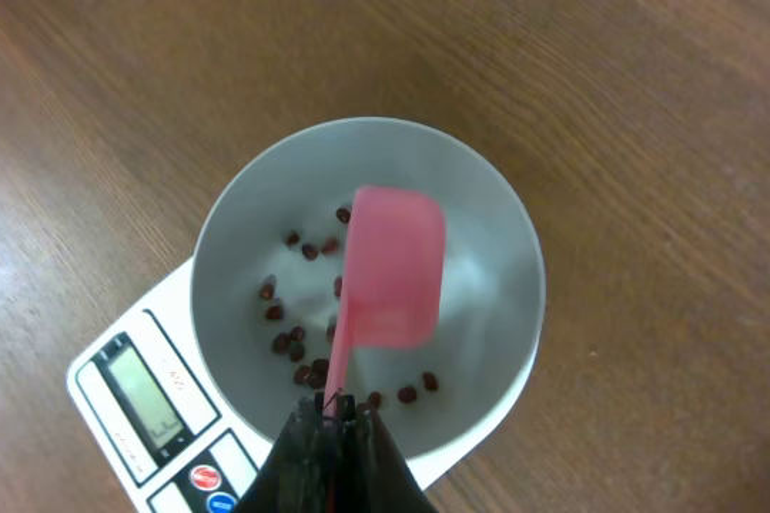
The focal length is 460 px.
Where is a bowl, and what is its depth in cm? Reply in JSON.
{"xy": [355, 151], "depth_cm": 18.2}
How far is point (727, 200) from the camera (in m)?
0.228
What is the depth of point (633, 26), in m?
0.258
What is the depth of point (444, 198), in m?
0.191
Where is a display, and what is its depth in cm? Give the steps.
Position in the image: (156, 413)
Edges: (118, 355), (170, 438)
Span in pixels = √((170 - 118)² + (438 - 355)²) = 98 px
Physical span ≈ 5.0 cm
Distance from the camera = focal length × physical span / span in pixels = 460 × 5.0 / 98 = 23.5 cm
